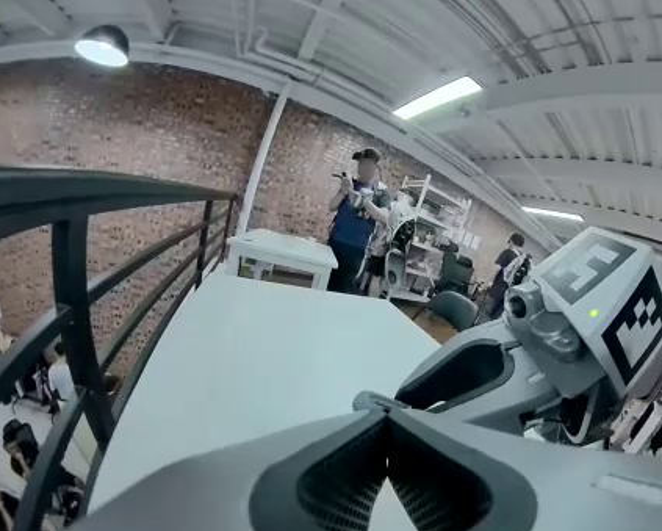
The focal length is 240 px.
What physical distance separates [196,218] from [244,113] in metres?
1.50

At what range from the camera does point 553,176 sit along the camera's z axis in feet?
8.20

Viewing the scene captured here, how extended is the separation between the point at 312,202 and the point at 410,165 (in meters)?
1.78

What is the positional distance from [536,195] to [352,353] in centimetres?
557.8

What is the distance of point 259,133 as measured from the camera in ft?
10.10

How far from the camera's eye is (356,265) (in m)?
2.09

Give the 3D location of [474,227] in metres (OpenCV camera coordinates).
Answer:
(2.874, -0.844, 4.241)

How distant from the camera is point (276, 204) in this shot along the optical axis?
10.927 ft

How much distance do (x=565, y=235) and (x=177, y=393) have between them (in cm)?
656.8

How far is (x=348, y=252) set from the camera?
206.4 centimetres

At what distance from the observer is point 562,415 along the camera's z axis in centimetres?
8.1

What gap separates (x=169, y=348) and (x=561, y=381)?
441 millimetres

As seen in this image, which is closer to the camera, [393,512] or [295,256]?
[393,512]

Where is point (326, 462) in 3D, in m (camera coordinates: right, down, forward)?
(-0.004, 0.060, 0.059)

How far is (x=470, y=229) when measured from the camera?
4220 millimetres

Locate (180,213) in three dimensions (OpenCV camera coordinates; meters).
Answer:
(-2.018, -0.712, 3.070)

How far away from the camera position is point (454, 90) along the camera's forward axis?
5.547 feet

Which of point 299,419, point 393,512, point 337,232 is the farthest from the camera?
point 337,232

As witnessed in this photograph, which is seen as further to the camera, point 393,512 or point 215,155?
point 215,155

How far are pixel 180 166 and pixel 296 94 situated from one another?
1.75 meters

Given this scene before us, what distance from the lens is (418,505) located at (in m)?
0.06

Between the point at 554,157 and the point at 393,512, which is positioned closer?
the point at 393,512

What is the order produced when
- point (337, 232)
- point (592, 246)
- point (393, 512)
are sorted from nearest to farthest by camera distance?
point (592, 246) < point (393, 512) < point (337, 232)
